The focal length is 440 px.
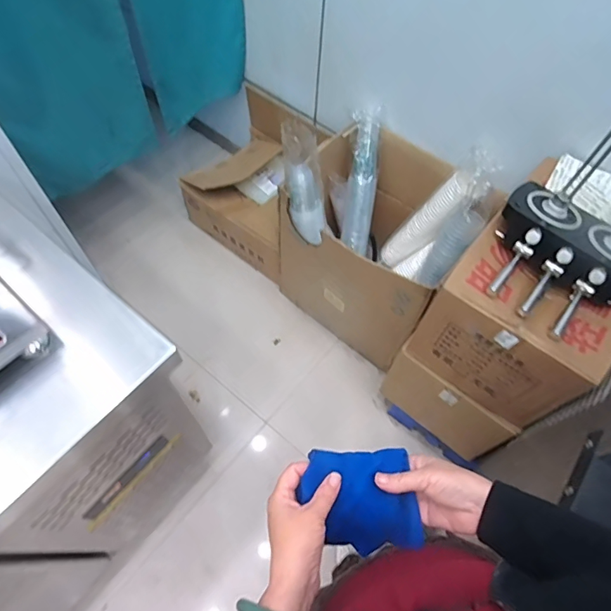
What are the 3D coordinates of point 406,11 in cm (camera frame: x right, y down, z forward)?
(26.2, -76.1, 114.1)

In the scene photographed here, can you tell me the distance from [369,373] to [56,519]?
0.921m

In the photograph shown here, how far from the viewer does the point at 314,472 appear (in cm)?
45.2

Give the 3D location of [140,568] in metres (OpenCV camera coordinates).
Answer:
(-0.410, 0.654, 1.095)

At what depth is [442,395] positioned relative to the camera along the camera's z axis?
1.027m

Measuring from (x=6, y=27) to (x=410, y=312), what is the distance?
105.5cm

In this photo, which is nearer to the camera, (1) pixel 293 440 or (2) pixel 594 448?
(2) pixel 594 448

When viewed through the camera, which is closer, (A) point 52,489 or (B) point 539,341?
(A) point 52,489

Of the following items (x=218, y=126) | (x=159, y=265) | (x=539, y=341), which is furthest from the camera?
(x=218, y=126)

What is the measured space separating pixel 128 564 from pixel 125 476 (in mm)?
482

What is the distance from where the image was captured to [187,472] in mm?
1169

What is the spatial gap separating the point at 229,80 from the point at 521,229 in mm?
1041

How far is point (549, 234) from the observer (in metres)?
0.790

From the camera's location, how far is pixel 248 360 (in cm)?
137.9

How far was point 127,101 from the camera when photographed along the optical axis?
1.144 metres

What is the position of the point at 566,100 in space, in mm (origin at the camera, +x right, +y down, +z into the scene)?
(753, -590, 1269)

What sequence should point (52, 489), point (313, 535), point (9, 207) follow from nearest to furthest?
point (313, 535)
point (52, 489)
point (9, 207)

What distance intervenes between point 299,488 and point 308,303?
95.5cm

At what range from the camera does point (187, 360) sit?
4.464ft

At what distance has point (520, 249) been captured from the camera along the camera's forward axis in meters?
0.832

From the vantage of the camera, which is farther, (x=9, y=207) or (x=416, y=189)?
(x=416, y=189)

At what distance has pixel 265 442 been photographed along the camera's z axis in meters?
1.271

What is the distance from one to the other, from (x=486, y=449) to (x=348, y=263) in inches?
21.65
